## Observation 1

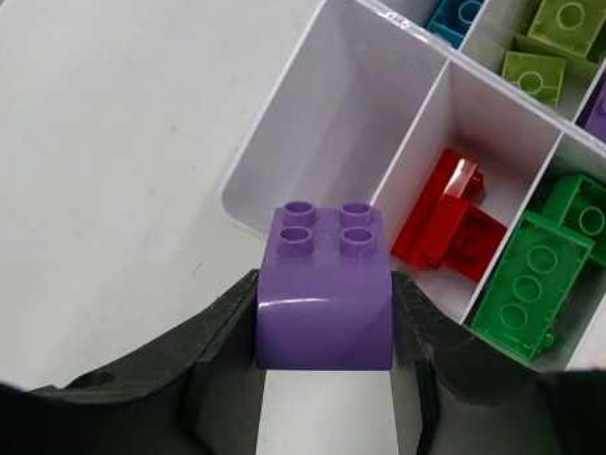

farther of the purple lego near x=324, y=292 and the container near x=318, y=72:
the container
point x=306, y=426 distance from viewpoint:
31 centimeters
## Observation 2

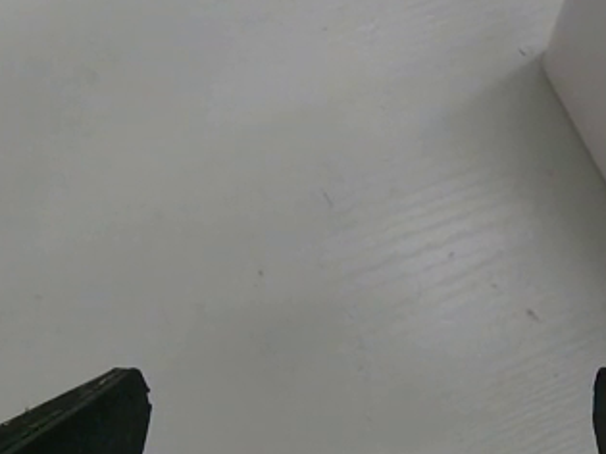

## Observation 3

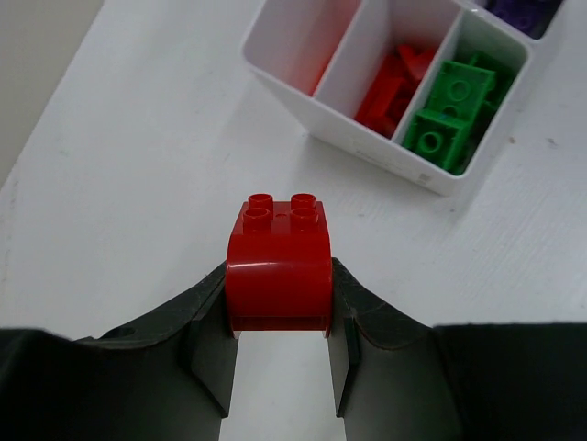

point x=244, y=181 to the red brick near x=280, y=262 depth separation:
24 centimeters
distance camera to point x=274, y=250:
11 centimeters
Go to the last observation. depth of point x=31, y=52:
41 centimeters
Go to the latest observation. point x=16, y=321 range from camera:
42 centimeters
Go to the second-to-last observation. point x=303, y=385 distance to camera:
25 centimeters
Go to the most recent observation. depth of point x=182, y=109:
39 centimeters
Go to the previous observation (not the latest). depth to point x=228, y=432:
25 centimeters
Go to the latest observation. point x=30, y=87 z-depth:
43 centimeters
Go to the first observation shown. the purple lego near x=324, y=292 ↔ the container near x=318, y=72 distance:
12 centimeters
